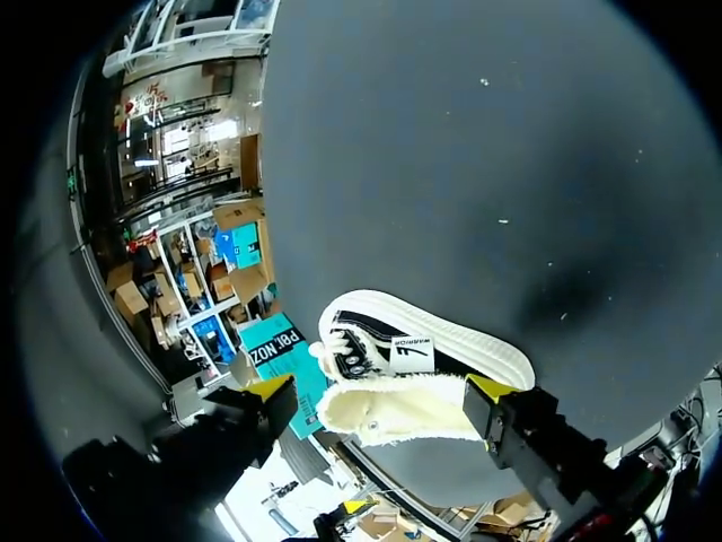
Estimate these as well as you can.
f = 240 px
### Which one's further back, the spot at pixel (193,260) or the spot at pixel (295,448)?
The spot at pixel (295,448).

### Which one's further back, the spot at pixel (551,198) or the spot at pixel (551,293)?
The spot at pixel (551,293).

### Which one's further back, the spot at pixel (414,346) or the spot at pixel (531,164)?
The spot at pixel (414,346).

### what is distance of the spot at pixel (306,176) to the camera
11.6 in.

